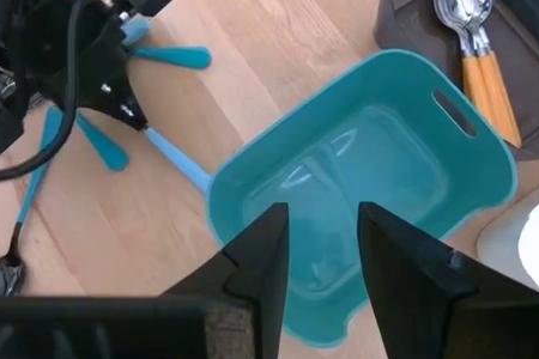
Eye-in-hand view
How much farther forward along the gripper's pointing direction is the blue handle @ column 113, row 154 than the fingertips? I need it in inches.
Around 9.4 in to go.
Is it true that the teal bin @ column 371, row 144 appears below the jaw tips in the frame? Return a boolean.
False.
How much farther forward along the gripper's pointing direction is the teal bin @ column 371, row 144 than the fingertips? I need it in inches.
Around 9.5 in to go.
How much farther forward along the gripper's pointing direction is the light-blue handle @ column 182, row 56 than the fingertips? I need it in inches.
Around 11.4 in to go.
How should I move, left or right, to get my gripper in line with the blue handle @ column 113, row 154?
Left, that's it.
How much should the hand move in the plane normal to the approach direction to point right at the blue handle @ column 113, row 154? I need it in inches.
Move 6.7 in left and 2.9 in down.
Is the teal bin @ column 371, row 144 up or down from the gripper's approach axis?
Move the gripper down.
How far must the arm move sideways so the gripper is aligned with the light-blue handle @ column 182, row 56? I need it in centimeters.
My estimate is 11.1 cm left.
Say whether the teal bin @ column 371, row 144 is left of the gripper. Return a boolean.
False
